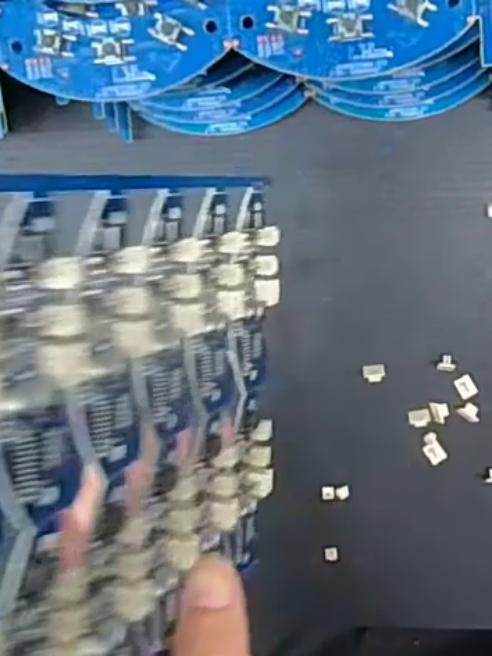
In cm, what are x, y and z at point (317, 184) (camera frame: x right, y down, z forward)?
(2.8, -5.4, 28.6)

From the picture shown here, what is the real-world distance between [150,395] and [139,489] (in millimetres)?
24

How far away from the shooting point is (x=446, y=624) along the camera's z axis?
0.303m

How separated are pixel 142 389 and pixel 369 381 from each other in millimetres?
123

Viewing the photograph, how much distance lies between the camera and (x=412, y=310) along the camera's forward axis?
0.287m

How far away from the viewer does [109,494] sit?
18.3cm

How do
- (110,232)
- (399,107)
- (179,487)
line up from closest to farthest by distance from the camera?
(110,232) → (179,487) → (399,107)

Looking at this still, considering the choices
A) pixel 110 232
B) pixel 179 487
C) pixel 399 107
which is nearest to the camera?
pixel 110 232

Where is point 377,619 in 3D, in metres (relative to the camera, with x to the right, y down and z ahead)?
(0.053, 0.116, 0.310)

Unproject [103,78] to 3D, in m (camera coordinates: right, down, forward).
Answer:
(-0.038, -0.069, 0.215)

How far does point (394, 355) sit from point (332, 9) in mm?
135

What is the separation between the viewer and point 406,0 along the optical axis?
19.4cm

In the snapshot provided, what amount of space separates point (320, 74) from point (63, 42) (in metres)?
0.070

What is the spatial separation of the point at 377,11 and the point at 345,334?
12.7 centimetres

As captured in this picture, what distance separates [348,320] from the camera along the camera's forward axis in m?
0.291

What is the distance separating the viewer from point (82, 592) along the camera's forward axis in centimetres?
17.6

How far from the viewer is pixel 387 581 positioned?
1.006 feet

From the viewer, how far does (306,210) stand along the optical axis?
28.8 centimetres

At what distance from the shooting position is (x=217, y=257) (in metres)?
0.220

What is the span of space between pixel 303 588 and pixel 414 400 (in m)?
0.088

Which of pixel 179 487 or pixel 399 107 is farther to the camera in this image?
pixel 399 107
